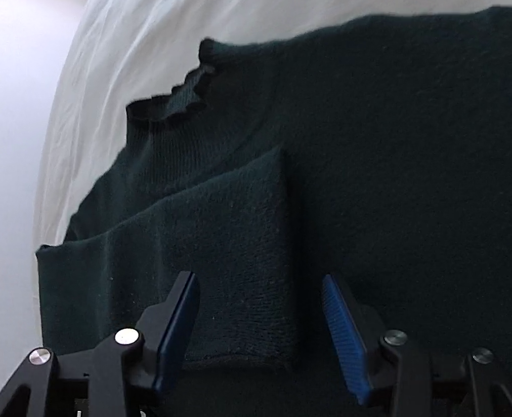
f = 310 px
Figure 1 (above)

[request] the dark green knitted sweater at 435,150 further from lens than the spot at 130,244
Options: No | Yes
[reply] No
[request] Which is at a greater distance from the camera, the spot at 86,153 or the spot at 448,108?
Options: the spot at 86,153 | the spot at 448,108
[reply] the spot at 86,153
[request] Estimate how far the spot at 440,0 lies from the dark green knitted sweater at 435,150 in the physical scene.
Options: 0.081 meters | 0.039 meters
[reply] 0.081 meters
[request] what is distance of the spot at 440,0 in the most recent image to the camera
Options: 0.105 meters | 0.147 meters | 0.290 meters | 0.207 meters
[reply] 0.105 meters
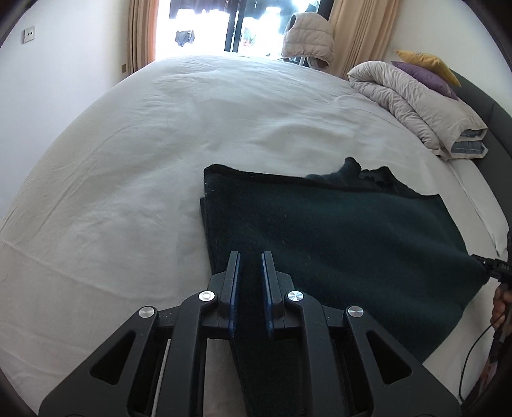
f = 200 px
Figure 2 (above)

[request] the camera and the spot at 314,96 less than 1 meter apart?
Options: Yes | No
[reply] Yes
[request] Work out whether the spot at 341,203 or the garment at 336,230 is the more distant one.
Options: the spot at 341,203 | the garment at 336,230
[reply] the spot at 341,203
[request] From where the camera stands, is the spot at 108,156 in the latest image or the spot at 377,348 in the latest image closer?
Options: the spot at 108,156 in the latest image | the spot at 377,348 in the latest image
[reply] the spot at 377,348 in the latest image
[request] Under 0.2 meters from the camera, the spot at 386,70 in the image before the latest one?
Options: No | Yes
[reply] Yes
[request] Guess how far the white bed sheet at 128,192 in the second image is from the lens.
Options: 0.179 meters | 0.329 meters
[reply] 0.179 meters
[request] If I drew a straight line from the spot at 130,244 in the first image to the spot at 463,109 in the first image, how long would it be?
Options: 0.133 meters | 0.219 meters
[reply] 0.219 meters
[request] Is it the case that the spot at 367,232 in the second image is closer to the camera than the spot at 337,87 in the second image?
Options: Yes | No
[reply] Yes
